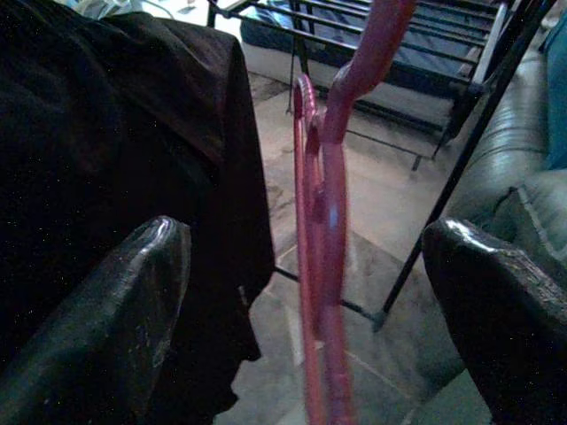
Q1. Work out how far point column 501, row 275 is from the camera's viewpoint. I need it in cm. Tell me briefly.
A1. I'd say 6.9cm.

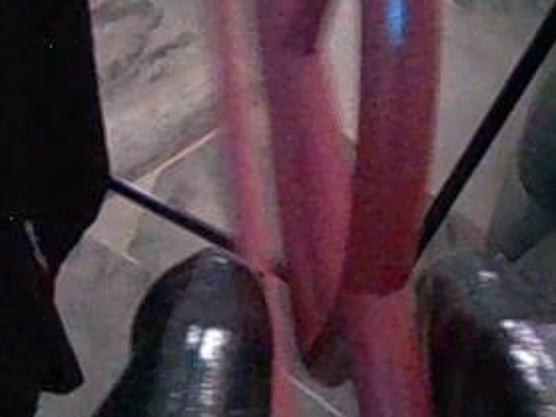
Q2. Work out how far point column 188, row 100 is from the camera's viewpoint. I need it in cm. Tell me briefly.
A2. I'd say 94.6cm.

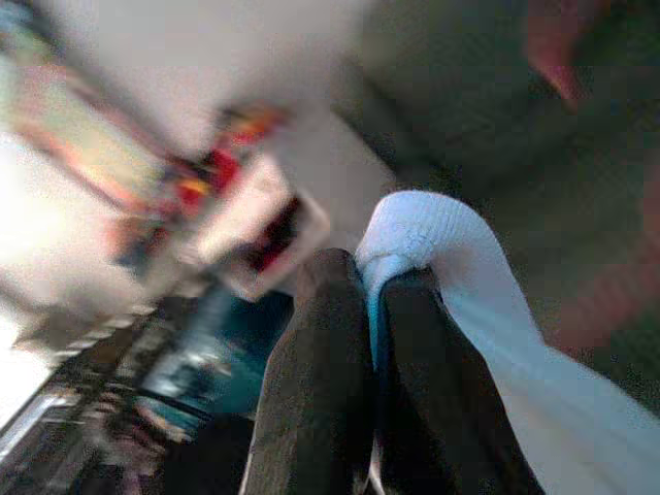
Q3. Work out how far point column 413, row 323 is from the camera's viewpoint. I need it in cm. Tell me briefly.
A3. I'd say 6.7cm.

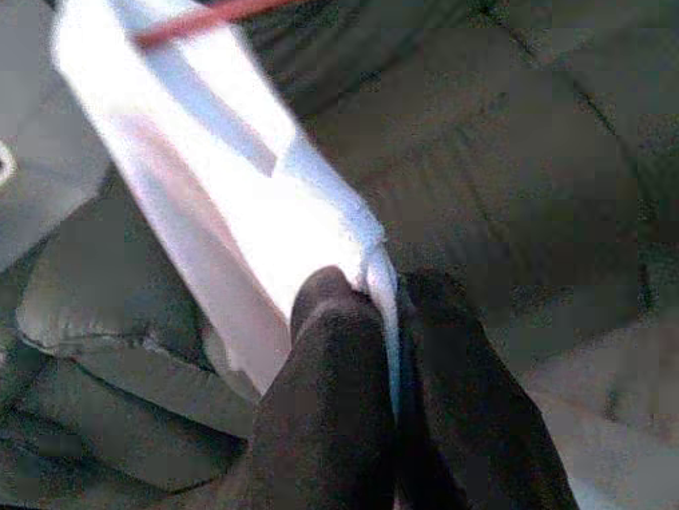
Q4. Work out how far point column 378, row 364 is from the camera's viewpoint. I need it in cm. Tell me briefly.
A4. I'd say 6.6cm.

